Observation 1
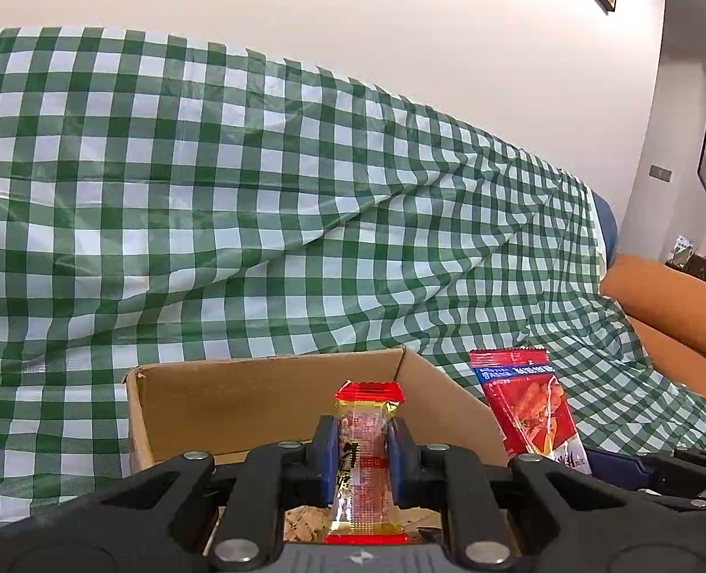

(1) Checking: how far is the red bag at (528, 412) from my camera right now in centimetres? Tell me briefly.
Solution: Approximately 22.3 centimetres.
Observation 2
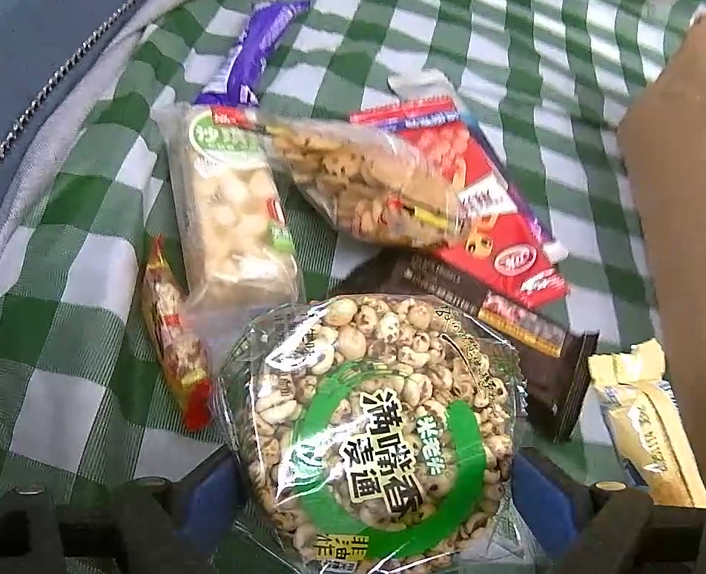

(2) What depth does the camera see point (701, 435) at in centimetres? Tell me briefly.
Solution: Close to 23.1 centimetres.
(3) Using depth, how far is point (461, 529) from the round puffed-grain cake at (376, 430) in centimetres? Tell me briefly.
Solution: 3.4 centimetres
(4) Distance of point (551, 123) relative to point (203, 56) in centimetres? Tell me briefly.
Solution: That's roughly 24.8 centimetres.
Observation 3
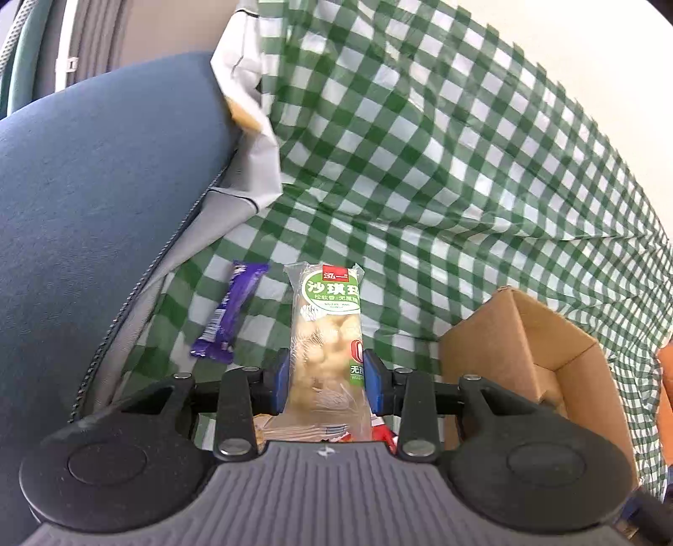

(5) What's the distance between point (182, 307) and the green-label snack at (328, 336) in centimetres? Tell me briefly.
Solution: Close to 18.6 centimetres.
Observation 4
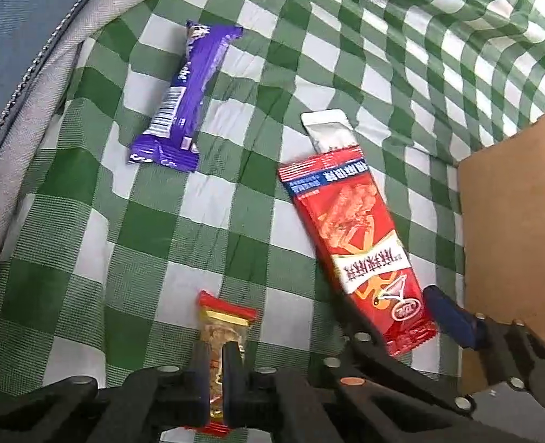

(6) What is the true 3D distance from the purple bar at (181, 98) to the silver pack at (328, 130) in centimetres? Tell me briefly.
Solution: It's about 12.0 centimetres.
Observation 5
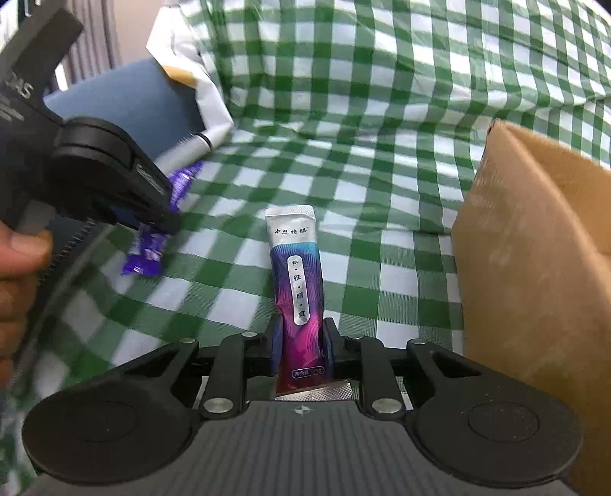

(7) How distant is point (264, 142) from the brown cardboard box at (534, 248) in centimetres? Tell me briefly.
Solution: My estimate is 37.1 centimetres.
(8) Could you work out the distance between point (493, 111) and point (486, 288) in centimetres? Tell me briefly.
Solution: Just about 33.9 centimetres.
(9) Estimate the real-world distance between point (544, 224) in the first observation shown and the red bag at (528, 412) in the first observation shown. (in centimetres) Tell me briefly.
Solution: approx 90.9 centimetres
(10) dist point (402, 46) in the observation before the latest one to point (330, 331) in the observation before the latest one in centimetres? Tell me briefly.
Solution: Looks like 33.8 centimetres.
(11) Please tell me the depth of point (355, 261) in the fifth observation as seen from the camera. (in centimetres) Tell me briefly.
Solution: 24.7 centimetres.
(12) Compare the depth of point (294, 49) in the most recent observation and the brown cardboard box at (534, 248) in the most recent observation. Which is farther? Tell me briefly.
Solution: Farther: point (294, 49) in the most recent observation
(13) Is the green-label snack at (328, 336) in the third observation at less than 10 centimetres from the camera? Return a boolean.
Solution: false
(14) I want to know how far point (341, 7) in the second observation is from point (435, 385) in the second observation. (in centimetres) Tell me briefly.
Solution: Around 34.6 centimetres, point to point.
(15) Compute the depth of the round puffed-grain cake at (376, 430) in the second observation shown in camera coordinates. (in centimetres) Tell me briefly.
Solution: 12.7 centimetres.
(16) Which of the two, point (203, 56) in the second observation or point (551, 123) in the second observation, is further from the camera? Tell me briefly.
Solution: It's point (551, 123) in the second observation.
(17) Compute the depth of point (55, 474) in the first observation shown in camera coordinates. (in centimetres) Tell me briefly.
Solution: Roughly 29.2 centimetres.
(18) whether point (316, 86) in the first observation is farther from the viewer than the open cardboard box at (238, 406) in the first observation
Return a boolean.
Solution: true
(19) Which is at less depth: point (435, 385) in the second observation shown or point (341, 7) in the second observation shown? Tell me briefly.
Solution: The closer one is point (435, 385) in the second observation shown.
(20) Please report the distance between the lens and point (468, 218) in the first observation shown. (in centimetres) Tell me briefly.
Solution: It's about 82.4 centimetres away.
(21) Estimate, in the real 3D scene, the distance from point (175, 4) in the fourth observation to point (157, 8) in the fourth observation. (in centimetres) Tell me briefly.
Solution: Best guess: 1.7 centimetres.
